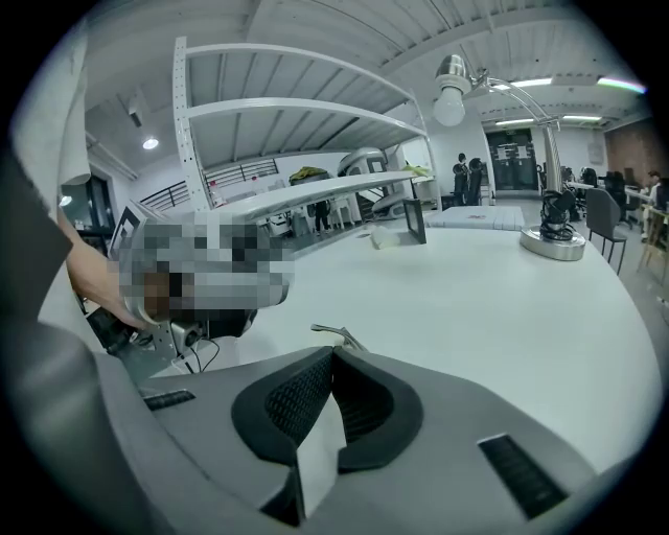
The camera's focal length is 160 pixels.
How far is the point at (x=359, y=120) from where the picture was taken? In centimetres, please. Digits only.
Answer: 79.4
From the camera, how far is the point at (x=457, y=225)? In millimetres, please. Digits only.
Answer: 792
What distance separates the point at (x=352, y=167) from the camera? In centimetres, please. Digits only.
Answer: 105.5
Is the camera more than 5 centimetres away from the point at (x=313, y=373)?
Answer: yes
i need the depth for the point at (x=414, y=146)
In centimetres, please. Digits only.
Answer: 319.1
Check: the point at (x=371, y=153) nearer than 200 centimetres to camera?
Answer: yes
